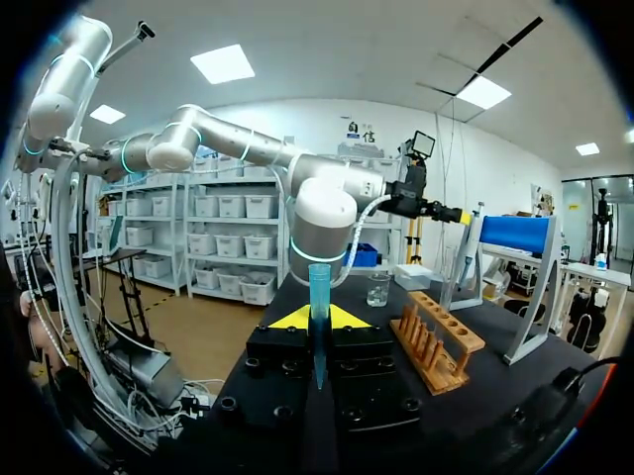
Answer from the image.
Find the depth of pixel (343, 122). No need to be exact. -> Around 2.5 m.
depth of pixel (452, 224)
No need to be exact. -> The camera is 2.5 m from pixel (452, 224).
Where along the depth axis is pixel (491, 172), counting from the camera? No need to be exact. -> 2.5 m or so.
What is the direct line distance between pixel (288, 78) and pixel (343, 122)? No need to be exact. -> About 0.9 m, straight-line.
How far off is pixel (369, 152) from pixel (491, 172)? No need to be exact. -> 2.2 m or so.
